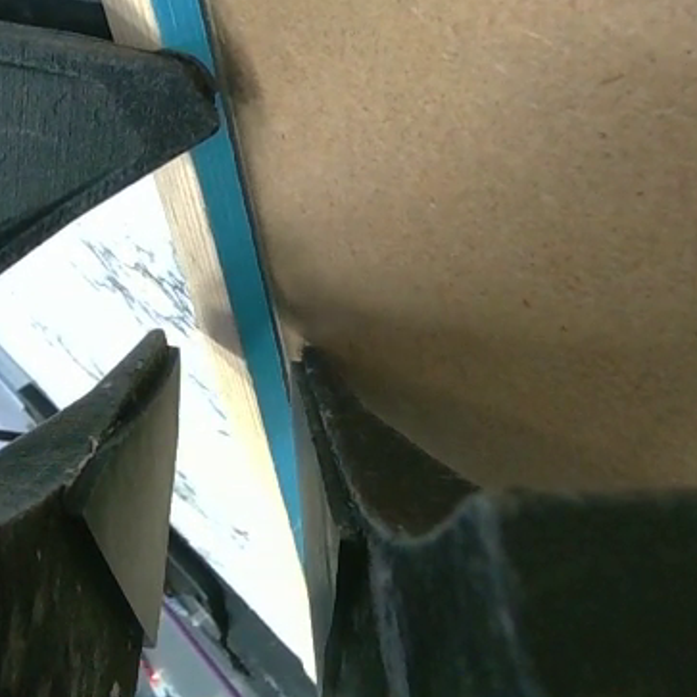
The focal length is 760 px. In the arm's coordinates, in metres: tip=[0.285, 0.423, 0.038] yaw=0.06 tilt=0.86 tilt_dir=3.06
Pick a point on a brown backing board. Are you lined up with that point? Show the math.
Brown backing board: pixel (546, 45)
Where the gripper would land, going straight down: (250, 354)
Offset right in the image ~ 0.041 m
Offset up in the image ~ 0.080 m
Image right, in the arm's axes = (cos(yaw), sin(yaw)) = (cos(0.06), sin(0.06)) = (0.998, 0.060)
Image up, in the arm's axes = (-sin(yaw), cos(yaw)) = (-0.060, 0.998)
Move = offset right * image right + offset up * image up = 0.041 * (0.998, 0.060) + 0.080 * (-0.060, 0.998) = (0.036, 0.082) m
Target = tip + move = (0.285, 0.423) + (0.036, 0.082) = (0.321, 0.505) m
Length of the move = sqrt(0.036**2 + 0.082**2) = 0.090 m
Lined up (within 0.02 m)? 0.090 >= 0.02, so no
